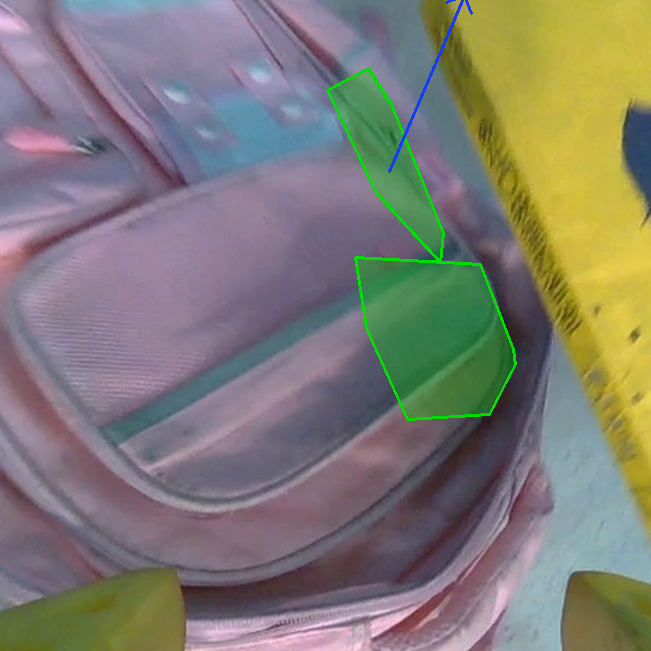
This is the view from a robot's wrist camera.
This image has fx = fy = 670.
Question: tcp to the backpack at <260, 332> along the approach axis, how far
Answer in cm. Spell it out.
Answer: Twenty centimetres.

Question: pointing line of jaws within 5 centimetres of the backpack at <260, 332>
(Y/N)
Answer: N.

